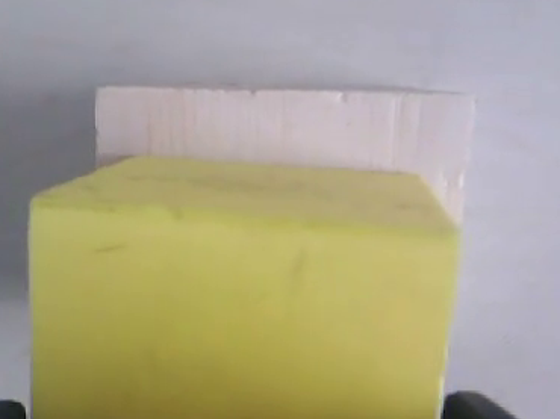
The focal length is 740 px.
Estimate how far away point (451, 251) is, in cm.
9.6
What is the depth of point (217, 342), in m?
0.102
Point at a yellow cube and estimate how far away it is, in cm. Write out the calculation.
Position in the image: (242, 319)
Endpoints: (33, 367), (440, 395)
Size in pixels = sqrt((440 - 33)^2 + (395 - 367)^2) = 408 px
True size: about 5.6 cm
Distance = focal length * true size / size in pixels = 740 * 5.6 / 408 = 10.2 cm
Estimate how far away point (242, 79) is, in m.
0.236
